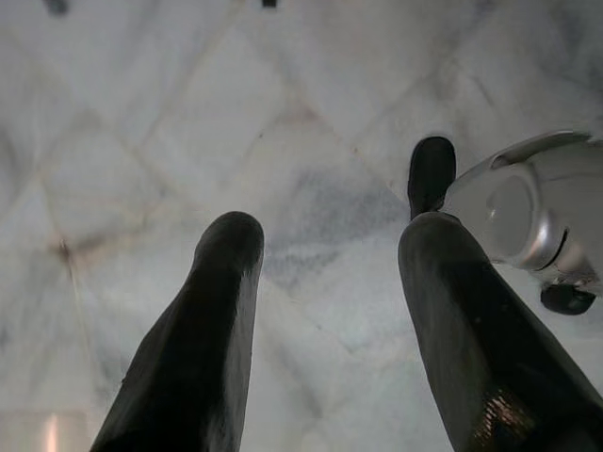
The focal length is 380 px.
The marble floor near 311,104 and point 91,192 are 386 millimetres apart.
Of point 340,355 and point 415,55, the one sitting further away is point 340,355.
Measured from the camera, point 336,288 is 615 millimetres away.
